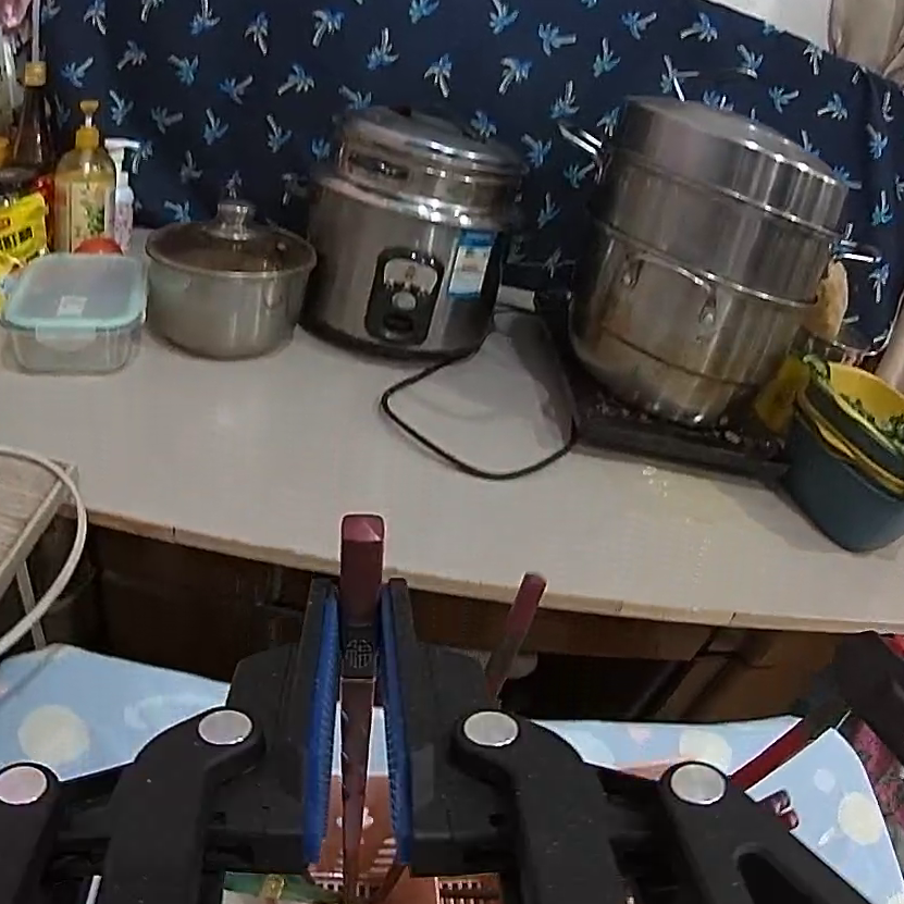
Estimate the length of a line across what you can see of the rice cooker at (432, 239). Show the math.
Actual span ≈ 22.5 cm
Edge pixels: (309, 213), (505, 255)
Span in the image = sqrt((505 - 309)^2 + (255 - 213)^2) = 200 px
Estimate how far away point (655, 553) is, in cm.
56.1
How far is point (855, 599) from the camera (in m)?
0.538
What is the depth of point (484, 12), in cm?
77.5
